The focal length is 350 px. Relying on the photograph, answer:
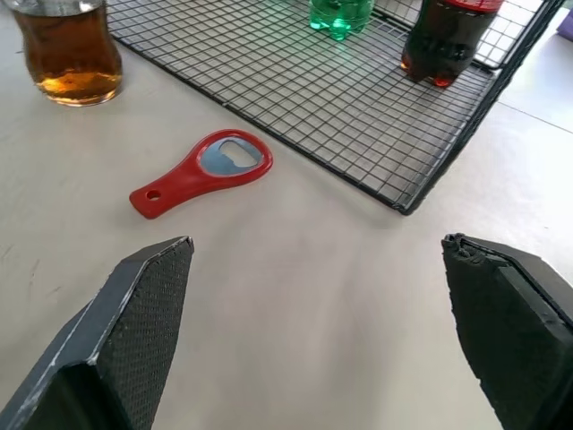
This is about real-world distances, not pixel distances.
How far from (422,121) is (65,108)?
0.866 ft

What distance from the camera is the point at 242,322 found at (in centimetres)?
15.7

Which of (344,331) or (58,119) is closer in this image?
(344,331)

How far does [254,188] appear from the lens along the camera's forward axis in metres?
0.21

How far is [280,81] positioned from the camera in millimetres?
289

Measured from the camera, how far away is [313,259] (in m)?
0.19

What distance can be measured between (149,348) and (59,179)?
0.506 feet

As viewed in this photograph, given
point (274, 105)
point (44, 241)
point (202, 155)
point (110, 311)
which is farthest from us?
point (274, 105)

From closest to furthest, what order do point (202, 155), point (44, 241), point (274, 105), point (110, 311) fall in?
point (110, 311), point (44, 241), point (202, 155), point (274, 105)

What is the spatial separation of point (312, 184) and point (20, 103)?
0.623 ft

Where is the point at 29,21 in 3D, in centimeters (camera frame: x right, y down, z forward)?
(-13.7, -10.4, 18.9)

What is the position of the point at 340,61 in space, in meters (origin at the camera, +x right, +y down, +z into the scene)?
(0.054, -0.144, 0.331)

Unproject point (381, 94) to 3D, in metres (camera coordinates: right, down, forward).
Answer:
(0.086, -0.105, 0.308)

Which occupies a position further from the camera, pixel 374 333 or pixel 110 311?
pixel 374 333

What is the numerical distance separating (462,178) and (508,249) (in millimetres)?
195

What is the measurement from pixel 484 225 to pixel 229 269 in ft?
0.55

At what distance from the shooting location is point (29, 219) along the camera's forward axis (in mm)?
169

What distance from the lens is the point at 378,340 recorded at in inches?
6.45

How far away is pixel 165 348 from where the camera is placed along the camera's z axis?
3.19 inches

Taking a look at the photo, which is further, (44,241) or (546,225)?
(546,225)

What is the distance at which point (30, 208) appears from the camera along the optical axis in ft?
0.57

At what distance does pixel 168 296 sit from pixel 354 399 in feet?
0.33

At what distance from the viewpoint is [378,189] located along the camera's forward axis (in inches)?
9.10
